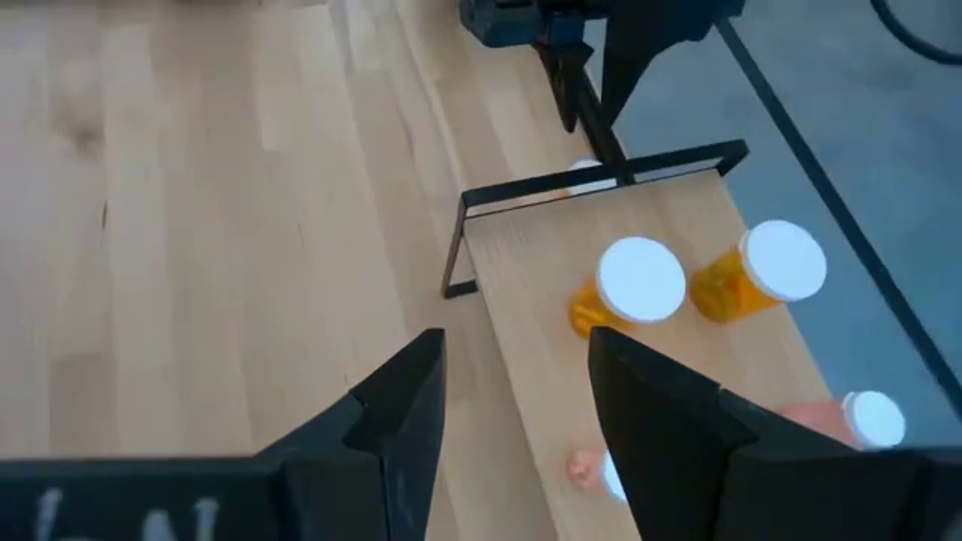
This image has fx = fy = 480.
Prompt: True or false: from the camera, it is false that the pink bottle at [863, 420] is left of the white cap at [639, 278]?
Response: True.

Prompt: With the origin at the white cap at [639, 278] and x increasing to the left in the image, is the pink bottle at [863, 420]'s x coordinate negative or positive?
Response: Negative.

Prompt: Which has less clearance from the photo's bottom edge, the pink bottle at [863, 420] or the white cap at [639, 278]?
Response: The pink bottle.

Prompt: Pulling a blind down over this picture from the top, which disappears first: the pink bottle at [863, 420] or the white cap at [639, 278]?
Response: The white cap.

